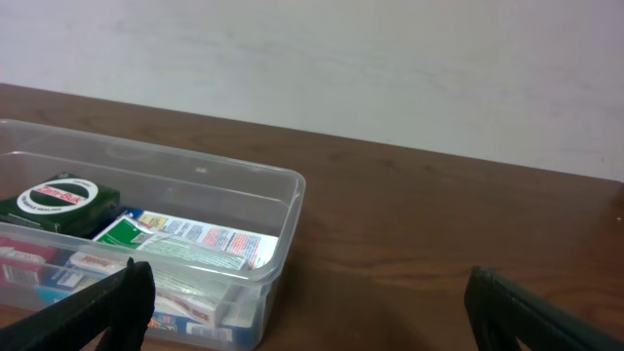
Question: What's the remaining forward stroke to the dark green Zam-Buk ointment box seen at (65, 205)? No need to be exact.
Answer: 6 in

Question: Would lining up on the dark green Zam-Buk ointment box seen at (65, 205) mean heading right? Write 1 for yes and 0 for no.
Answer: 0

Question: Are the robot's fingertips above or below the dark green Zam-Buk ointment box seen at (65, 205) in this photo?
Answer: below

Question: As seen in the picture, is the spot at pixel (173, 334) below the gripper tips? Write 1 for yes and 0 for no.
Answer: 1

